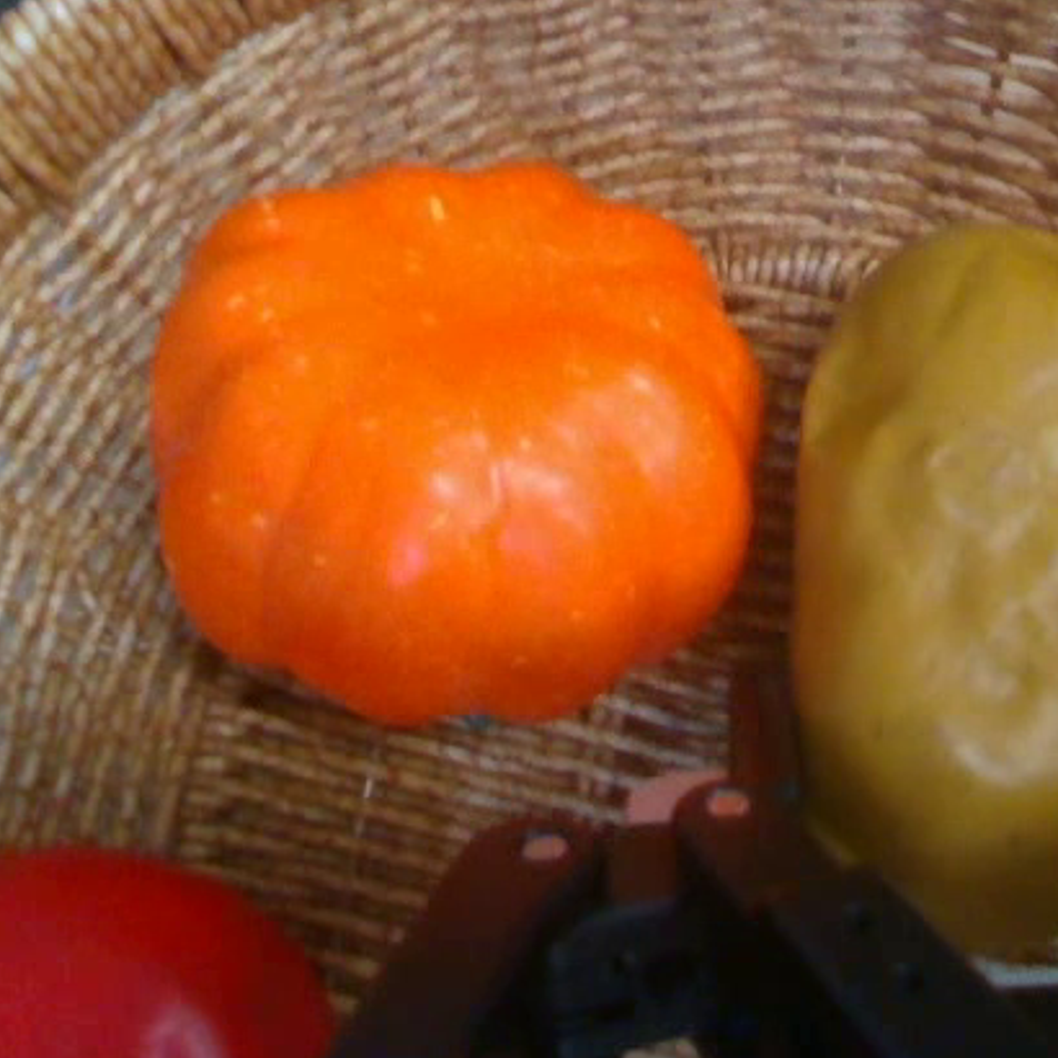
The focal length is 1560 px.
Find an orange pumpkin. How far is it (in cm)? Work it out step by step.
Position in the image: (455, 403)
Opposite edges: (153, 450), (754, 437)
Size in pixels = √((754 - 153)² + (450 - 437)²) = 601 px
Physical size ≈ 7.3 cm
Depth = focal length × physical size / size in pixels = 1560 × 7.3 / 601 = 18.9 cm
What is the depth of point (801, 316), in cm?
24.6
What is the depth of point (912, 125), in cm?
23.8
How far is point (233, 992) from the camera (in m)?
0.17
